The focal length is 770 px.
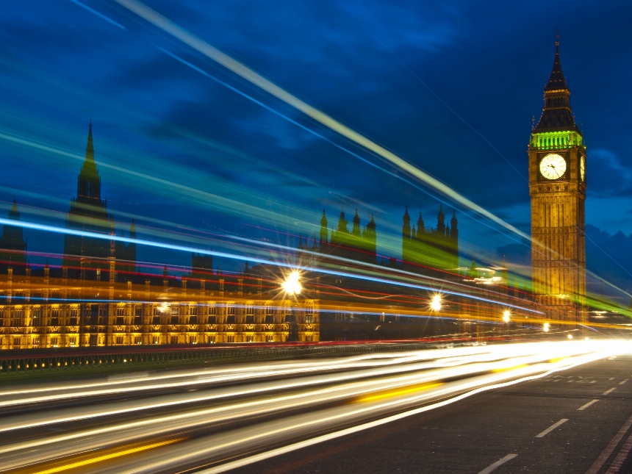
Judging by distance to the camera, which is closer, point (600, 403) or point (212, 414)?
point (212, 414)

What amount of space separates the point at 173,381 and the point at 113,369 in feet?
31.0

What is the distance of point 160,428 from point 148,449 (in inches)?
76.6

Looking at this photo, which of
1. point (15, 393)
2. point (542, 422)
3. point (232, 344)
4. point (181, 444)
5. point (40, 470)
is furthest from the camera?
point (232, 344)

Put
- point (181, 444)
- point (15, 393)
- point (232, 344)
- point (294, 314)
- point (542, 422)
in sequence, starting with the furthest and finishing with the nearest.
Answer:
point (232, 344) > point (294, 314) > point (15, 393) > point (542, 422) > point (181, 444)

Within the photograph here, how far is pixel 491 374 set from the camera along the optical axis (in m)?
28.9

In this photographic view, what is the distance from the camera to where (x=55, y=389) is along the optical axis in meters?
18.9

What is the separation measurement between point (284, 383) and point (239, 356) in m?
14.0

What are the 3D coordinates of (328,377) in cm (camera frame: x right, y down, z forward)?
(37, 433, 2386)

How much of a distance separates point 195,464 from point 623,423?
9.15m

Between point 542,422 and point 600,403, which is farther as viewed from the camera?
point 600,403

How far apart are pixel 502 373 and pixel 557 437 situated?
16.7m

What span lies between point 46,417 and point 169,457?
5.00m

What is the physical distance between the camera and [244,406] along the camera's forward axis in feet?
53.6

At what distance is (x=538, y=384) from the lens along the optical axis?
80.4ft

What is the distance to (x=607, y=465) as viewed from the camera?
1062cm

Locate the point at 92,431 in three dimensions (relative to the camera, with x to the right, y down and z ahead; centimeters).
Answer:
(-366, 320, 1275)

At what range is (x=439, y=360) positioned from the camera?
35.5 m

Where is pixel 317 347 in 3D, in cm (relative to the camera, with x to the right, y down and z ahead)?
(5, 540, 3760)

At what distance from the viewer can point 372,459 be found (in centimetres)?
1085

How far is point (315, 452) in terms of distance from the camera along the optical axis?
11.3 m

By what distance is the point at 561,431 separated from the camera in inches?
547

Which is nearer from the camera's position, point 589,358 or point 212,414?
point 212,414
